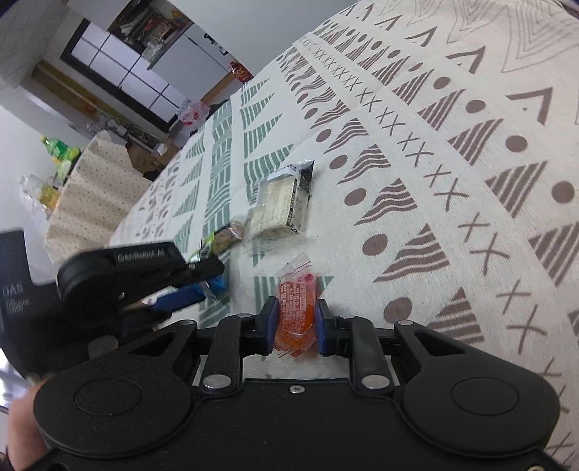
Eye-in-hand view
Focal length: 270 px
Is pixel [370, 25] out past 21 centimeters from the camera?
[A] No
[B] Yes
[B] Yes
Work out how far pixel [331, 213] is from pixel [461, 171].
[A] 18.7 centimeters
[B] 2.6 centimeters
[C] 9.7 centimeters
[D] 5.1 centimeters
[C] 9.7 centimeters
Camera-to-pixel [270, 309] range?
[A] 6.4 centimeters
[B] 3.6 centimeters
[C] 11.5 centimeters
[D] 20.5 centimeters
[C] 11.5 centimeters
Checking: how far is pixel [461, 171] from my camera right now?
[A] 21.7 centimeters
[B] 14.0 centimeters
[B] 14.0 centimeters
